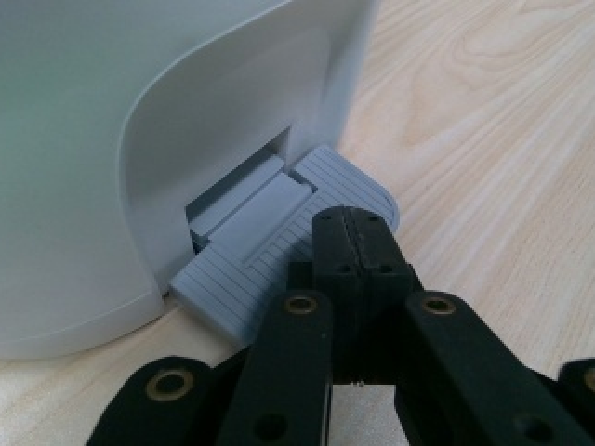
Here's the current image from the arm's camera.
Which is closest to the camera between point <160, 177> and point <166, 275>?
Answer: point <160, 177>
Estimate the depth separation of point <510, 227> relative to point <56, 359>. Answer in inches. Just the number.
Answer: 1.5
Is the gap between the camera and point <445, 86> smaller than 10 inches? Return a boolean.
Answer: True
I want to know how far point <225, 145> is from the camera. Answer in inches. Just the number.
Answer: 3.6
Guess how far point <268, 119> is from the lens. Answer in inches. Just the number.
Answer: 3.9
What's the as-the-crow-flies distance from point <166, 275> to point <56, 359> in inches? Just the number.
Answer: 1.4
